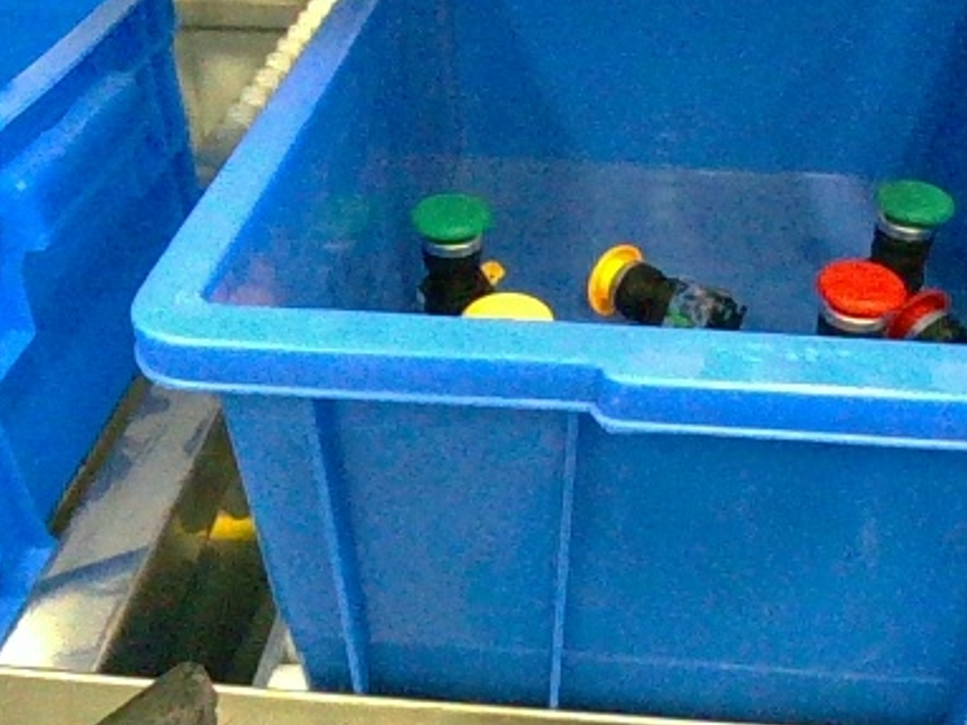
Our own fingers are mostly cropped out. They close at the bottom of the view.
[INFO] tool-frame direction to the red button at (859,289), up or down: down
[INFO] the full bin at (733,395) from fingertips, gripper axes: right by 37mm; down by 27mm; forward by 129mm
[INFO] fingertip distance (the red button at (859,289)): 421mm
